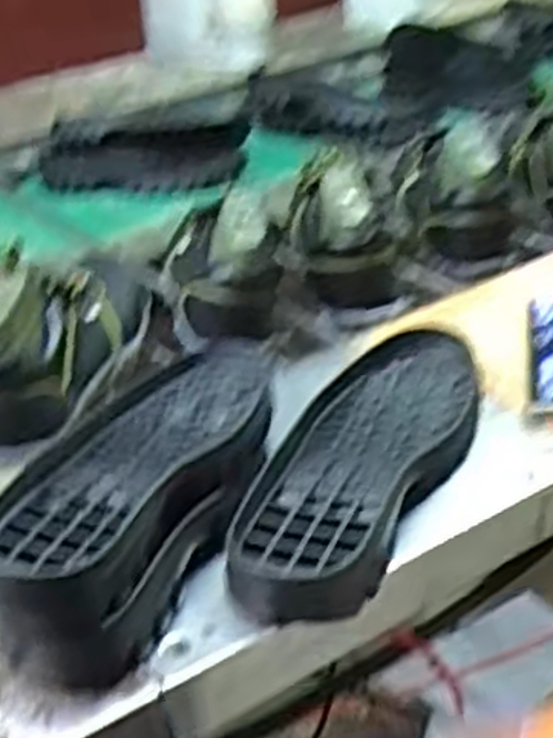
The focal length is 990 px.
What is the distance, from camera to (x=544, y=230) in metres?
1.072

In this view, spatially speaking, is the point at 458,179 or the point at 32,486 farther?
the point at 458,179

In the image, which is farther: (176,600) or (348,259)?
(348,259)

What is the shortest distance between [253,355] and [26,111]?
1.052 meters

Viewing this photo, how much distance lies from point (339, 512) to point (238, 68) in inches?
49.22

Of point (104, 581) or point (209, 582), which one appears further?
point (209, 582)

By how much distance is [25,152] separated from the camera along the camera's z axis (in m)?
1.445

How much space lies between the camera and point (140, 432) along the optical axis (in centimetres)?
67.2

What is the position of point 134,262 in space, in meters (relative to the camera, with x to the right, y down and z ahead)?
(-0.156, -0.115, 1.090)

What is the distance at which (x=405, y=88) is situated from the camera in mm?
1486

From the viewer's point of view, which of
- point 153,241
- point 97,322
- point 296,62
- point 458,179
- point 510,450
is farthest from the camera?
point 296,62

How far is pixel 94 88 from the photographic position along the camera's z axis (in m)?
1.686

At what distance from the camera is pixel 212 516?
0.609 metres

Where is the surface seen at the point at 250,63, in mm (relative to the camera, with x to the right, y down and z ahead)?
(-45, -500, 1684)

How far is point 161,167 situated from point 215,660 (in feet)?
2.902

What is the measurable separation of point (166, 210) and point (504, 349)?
56.2 centimetres

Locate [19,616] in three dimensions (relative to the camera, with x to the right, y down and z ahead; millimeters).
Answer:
(-131, 126, 491)

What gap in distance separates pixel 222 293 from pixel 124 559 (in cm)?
36.4

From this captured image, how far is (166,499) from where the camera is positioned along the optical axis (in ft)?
1.835

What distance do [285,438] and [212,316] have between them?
8.14 inches

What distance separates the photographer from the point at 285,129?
1520mm

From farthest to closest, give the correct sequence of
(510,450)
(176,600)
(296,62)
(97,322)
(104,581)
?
(296,62), (97,322), (510,450), (176,600), (104,581)

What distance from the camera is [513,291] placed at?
87.8 cm
